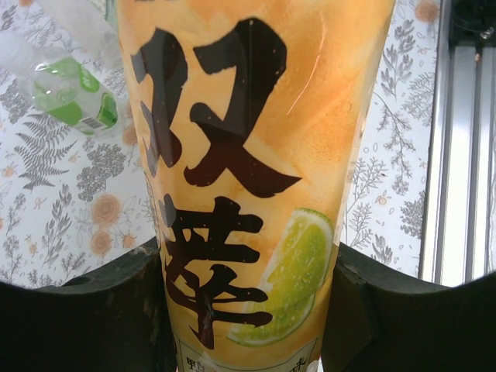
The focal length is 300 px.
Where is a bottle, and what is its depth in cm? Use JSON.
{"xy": [54, 81], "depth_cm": 30.7}
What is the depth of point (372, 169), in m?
0.352
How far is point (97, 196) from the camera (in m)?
0.399
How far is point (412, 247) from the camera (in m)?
0.328
